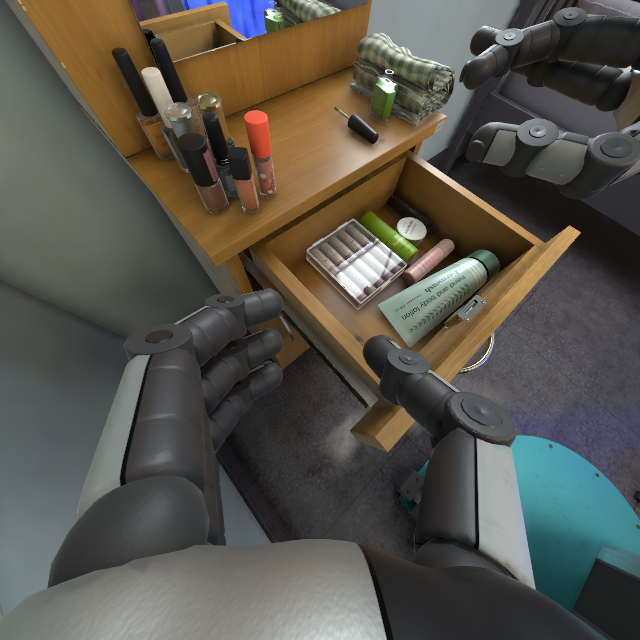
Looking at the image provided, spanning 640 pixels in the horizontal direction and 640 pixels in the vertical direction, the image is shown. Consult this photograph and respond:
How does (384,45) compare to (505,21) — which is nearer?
(384,45)

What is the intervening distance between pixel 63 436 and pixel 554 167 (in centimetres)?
52.4

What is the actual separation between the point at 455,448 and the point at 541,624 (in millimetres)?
44

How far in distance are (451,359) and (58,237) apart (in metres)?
0.614

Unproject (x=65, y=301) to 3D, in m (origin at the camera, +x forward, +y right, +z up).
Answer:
(0.483, -0.513, 0.037)

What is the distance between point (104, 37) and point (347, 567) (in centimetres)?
37.2

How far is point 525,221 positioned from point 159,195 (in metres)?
1.546

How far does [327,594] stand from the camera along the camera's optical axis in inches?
1.00

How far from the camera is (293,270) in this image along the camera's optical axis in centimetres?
36.7

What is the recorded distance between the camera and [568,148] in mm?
122

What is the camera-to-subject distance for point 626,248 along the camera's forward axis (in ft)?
3.763

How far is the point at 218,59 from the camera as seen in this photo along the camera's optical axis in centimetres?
26.3

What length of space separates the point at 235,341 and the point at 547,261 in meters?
0.355

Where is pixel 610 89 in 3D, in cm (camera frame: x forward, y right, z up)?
(15.7, 19.1, 15.1)

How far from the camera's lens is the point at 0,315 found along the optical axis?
1.117ft

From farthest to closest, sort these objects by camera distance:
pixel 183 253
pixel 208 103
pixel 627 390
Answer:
pixel 627 390
pixel 183 253
pixel 208 103

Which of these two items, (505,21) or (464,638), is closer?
(464,638)

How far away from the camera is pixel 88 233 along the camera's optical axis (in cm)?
42.6

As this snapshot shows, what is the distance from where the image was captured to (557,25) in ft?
0.478

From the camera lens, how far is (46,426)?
0.286m

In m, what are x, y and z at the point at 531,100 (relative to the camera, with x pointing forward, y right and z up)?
(0.894, 0.789, 0.819)

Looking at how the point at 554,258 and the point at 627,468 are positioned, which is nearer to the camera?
the point at 554,258

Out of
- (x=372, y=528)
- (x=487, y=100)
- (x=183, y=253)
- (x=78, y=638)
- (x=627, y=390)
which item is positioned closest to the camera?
(x=78, y=638)
